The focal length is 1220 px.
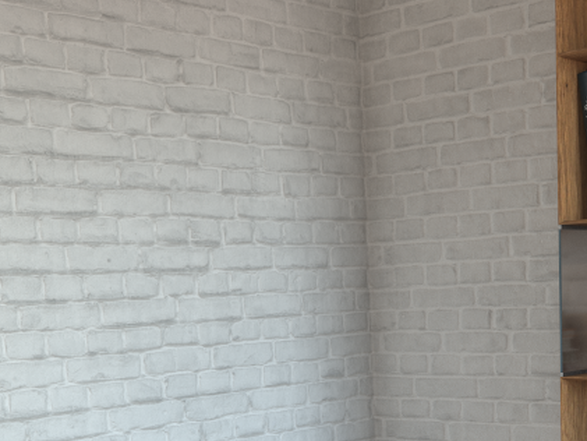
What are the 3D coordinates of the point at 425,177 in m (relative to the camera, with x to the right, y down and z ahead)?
(0.43, -0.13, 4.06)

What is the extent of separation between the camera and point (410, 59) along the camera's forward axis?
13.5 feet

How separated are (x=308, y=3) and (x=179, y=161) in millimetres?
775

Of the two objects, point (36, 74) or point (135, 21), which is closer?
point (36, 74)

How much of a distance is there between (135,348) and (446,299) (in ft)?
3.57

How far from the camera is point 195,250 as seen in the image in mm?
3660

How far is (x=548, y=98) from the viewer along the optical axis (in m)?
3.76

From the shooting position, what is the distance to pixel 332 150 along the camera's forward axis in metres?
4.13

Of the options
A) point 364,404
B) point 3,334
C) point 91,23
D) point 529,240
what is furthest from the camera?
point 364,404

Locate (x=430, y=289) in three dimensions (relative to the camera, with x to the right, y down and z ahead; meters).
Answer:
(0.45, 0.22, 4.04)

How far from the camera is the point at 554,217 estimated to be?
3725 mm

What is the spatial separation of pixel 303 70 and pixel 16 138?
1.12 meters

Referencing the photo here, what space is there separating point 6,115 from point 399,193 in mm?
1410

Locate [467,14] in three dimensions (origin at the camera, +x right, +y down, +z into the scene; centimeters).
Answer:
(54, -62, 397)

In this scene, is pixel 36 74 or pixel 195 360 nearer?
pixel 36 74

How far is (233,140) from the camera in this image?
150 inches

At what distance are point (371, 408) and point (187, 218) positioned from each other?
1012 mm

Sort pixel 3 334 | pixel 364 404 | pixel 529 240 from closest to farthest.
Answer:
1. pixel 3 334
2. pixel 529 240
3. pixel 364 404

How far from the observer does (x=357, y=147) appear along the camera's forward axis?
4218mm

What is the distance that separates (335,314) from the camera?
4080 mm

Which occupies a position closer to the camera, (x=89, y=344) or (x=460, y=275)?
(x=89, y=344)

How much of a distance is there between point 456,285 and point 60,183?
1.33 m

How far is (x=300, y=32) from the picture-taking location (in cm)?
406
